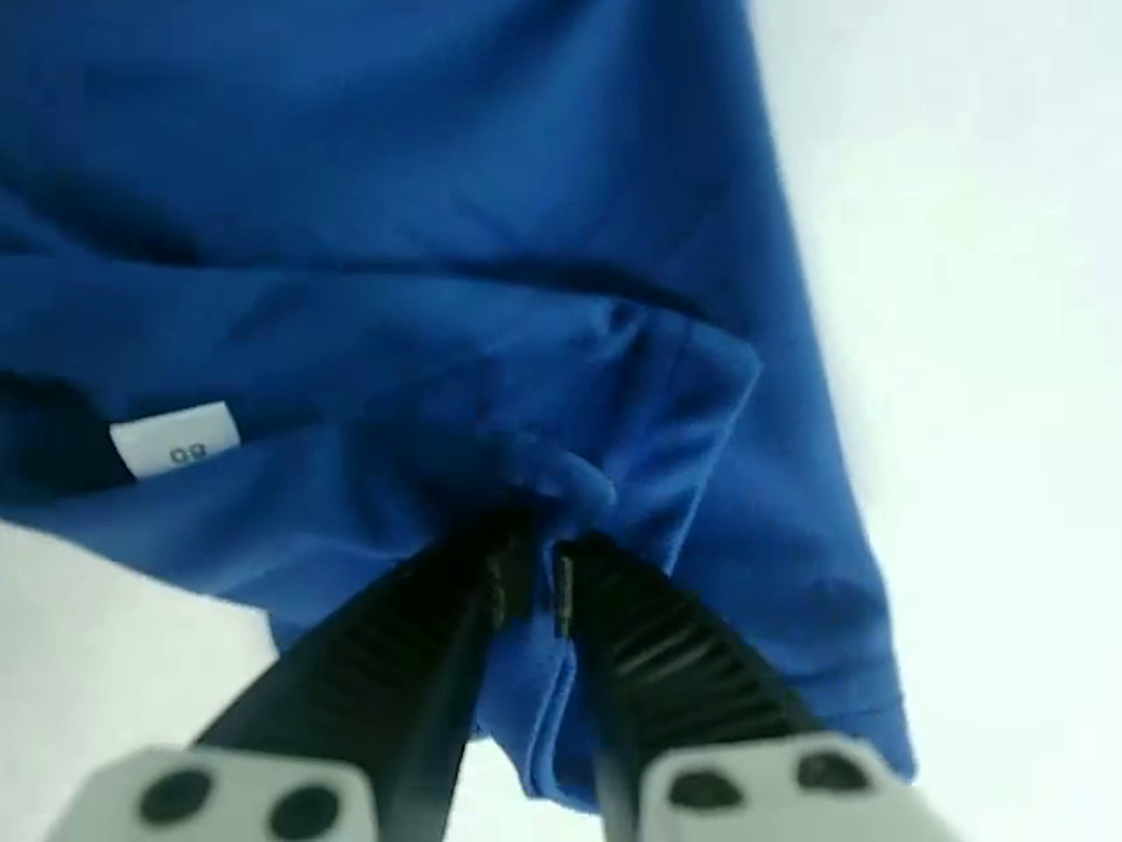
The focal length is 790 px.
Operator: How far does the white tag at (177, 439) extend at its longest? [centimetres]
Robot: 2 centimetres.
